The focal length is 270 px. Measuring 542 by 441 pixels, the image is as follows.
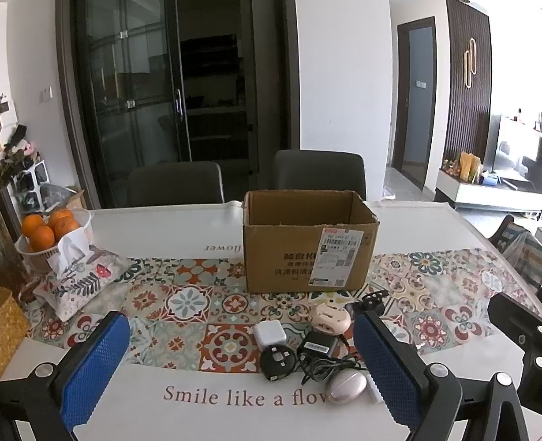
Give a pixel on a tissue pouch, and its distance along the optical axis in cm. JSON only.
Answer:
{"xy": [81, 279], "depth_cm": 45.4}

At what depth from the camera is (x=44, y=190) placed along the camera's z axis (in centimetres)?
149.7

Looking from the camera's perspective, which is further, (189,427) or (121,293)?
(121,293)

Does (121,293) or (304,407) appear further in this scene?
(121,293)

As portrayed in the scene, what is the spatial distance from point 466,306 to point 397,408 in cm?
56.7

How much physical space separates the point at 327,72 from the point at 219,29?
6.835 feet

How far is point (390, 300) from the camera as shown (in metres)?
0.496

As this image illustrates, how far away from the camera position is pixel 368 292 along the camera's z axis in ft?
1.703

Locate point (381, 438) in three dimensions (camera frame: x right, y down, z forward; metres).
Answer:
(0.163, 0.289, 0.258)

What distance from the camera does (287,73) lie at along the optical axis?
146.5 cm

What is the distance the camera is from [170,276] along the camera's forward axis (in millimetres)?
560

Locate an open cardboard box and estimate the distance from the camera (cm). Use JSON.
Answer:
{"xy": [308, 241], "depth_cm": 45.5}

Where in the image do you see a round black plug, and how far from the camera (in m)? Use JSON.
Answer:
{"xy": [276, 361], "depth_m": 0.357}

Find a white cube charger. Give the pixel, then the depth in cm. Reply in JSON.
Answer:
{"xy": [270, 333], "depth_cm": 40.2}

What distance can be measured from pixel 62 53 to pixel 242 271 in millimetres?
1924

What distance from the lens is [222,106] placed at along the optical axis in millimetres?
3168

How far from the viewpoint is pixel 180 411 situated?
0.298 m

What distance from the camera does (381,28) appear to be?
1.271 meters

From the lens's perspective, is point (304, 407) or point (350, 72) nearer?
point (304, 407)

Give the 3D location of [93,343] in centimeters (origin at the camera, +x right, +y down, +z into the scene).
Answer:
(-6.2, 4.4, 7.4)

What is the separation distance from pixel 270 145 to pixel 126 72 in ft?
3.712
